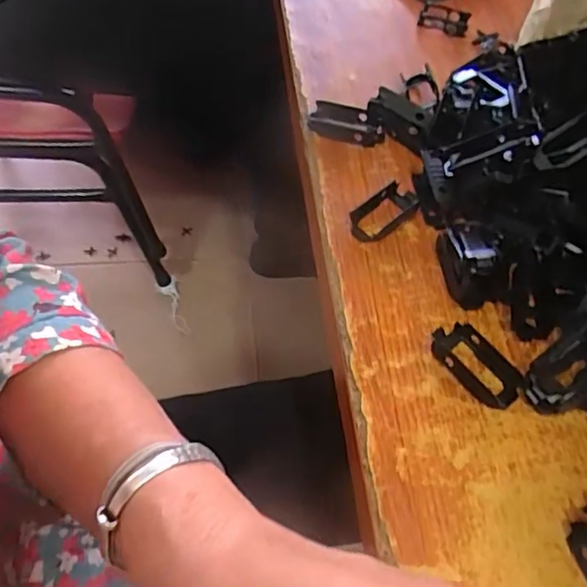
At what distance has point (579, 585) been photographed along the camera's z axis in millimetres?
245

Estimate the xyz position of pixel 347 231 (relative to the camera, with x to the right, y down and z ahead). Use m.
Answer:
(0.032, -0.037, 0.337)

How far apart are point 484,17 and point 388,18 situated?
0.087m

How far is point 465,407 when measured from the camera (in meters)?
0.285

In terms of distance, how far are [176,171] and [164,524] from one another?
91.7 cm

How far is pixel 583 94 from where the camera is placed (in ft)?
1.019

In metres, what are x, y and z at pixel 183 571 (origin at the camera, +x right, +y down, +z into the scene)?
(-0.033, 0.083, 0.171)

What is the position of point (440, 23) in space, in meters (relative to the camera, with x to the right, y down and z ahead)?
(0.119, -0.218, 0.465)

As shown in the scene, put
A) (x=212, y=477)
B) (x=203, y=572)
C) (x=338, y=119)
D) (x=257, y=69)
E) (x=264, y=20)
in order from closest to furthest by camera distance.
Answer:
1. (x=203, y=572)
2. (x=212, y=477)
3. (x=338, y=119)
4. (x=264, y=20)
5. (x=257, y=69)

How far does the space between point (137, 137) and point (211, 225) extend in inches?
8.05

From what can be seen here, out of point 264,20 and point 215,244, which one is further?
point 215,244

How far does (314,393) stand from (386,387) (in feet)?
0.642

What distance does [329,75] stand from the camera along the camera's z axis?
41.8cm

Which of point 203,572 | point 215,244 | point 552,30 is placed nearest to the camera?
point 203,572

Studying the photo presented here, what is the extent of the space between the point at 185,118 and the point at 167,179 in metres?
0.184

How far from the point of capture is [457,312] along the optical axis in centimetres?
31.6

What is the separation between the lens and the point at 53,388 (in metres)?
0.230

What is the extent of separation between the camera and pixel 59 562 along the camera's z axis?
0.286 metres

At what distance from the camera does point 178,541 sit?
0.177m

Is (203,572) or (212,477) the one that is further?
(212,477)

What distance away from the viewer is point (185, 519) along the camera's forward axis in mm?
183

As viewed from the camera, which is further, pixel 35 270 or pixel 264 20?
pixel 264 20

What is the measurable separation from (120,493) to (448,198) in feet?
0.784
